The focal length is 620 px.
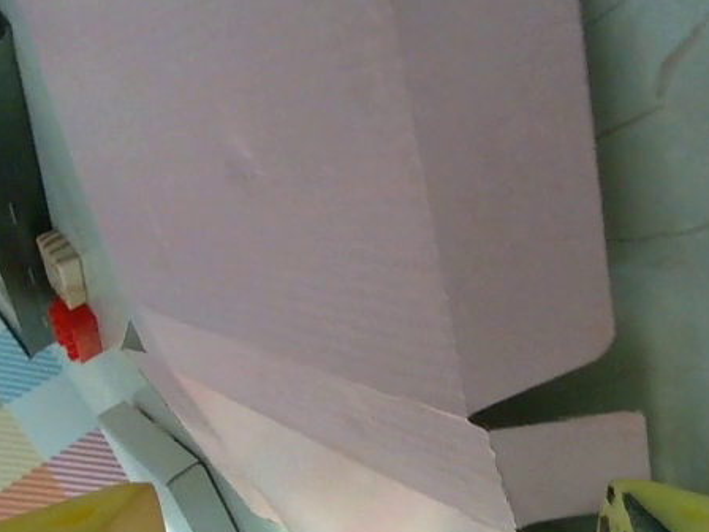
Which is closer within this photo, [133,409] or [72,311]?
[72,311]

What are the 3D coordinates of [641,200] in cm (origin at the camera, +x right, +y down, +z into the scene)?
(4.9, -1.1, 10.4)

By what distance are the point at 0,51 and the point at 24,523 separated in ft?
0.93

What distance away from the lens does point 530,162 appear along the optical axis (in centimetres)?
9.7

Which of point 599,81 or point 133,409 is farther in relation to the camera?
point 133,409

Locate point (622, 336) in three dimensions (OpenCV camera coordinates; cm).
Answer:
(5.3, 1.4, 12.1)

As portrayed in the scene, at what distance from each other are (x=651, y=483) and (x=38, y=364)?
87.1cm

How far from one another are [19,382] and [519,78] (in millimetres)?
862

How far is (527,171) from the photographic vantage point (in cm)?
9.8

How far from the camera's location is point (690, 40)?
87mm

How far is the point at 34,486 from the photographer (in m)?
0.77

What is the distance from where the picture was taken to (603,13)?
9.4cm

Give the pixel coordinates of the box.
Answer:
[314, 165]

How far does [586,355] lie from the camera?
108 mm

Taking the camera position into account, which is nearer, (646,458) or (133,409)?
(646,458)

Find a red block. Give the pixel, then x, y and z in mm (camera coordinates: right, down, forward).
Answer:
(72, 326), at (-211, 46, 467)

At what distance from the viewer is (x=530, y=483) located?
0.12 meters

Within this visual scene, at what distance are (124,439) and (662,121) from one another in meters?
0.49

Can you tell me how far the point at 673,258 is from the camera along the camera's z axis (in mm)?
105
